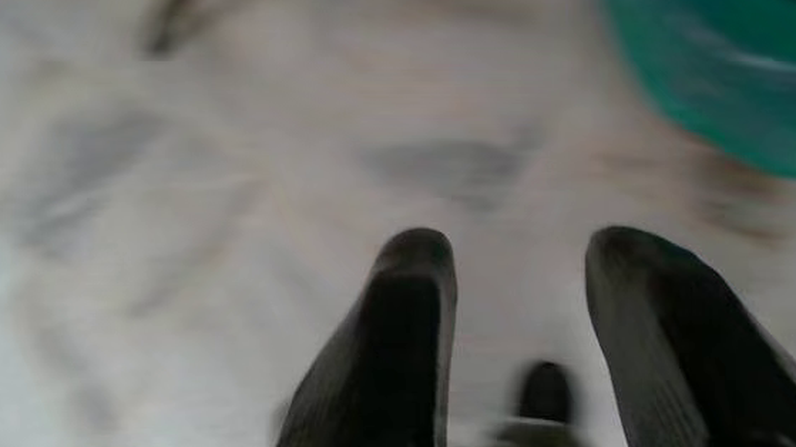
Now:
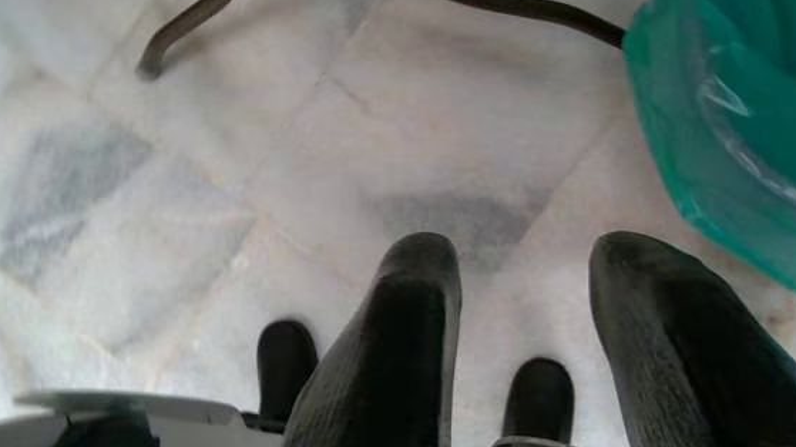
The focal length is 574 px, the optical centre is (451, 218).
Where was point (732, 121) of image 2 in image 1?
[691, 0]
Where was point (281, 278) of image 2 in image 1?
[290, 233]
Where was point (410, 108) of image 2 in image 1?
[404, 64]
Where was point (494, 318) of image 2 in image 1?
[496, 254]
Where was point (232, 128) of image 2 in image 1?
[238, 98]
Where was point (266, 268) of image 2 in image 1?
[276, 225]
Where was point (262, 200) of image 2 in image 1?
[269, 161]
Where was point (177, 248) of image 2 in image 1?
[191, 213]
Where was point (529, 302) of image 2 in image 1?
[528, 236]
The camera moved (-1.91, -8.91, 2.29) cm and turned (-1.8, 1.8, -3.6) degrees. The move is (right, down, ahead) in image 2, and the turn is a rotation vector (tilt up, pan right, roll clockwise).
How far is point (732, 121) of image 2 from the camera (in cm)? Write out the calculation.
Match in image 1: (691, 0)
Lens distortion: small
Corrected for the turn = (691, 0) rotated by (1.8, -1.8, 3.6) degrees = (687, -3)
Parallax in y = -3 - 121 = -124 px
Pixels from centre = -3 - 218 = -221 px
Depth = (focal length * move down - pixels from centre * move ahead) / parallax = (574 * (-8.91) - (-221) * 2.29) / (-124) = (-5114.34 - (-506.09)) / (-124) = -4608.25 / (-124) = 37.2 cm
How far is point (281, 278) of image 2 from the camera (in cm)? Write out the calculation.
Match in image 1: (290, 233)
Lens distortion: small
Corrected for the turn = (290, 233) rotated by (1.8, -1.8, 3.6) degrees = (270, 204)
Parallax in y = 204 - 278 = -74 px
Pixels from centre = 204 - 218 = -14 px
Depth = (focal length * move down - pixels from centre * move ahead) / parallax = (574 * (-8.91) - (-14) * 2.29) / (-74) = (-5114.34 - (-32.06)) / (-74) = -5082.28 / (-74) = 68.7 cm
